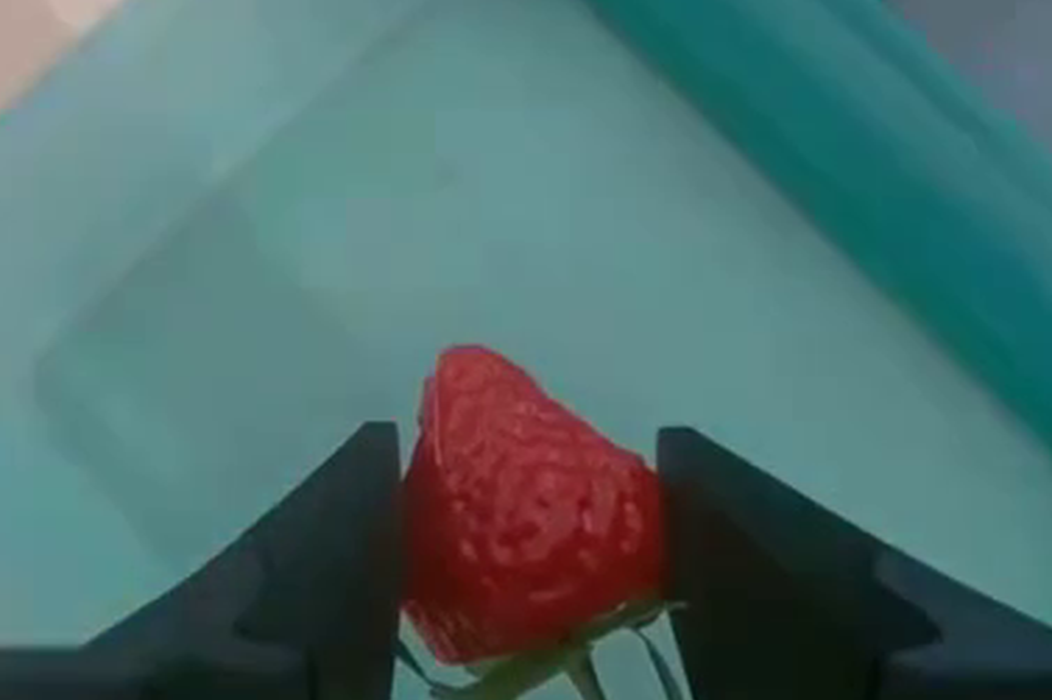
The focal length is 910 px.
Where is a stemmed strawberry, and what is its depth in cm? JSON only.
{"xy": [531, 497], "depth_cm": 9.4}
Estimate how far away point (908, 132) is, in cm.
17.0
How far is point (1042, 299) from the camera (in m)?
0.174
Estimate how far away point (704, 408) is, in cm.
20.8
